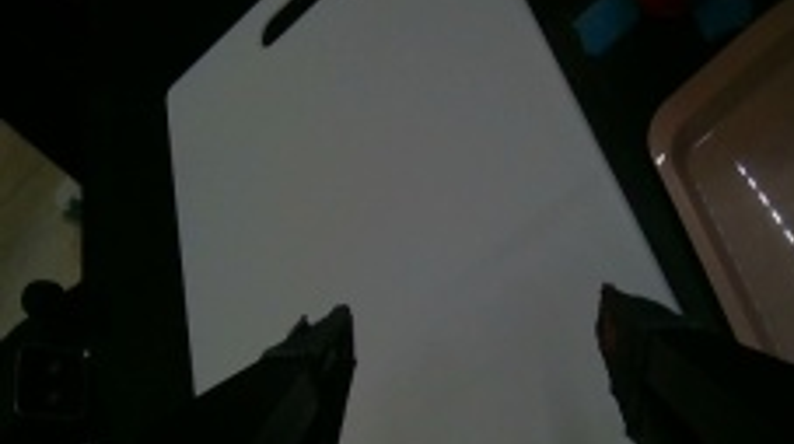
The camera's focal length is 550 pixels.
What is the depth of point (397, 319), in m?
0.295
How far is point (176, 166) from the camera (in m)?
0.423
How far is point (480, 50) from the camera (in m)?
0.326
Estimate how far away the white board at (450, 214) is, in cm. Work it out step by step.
True size ≈ 26.8 cm
Opposite edges: (191, 346), (597, 141)
Apparent size = sqrt((597 - 191)^2 + (346 - 141)^2) = 455 px
Depth = focal length * true size / apparent size = 550 * 26.8 / 455 = 32.4 cm
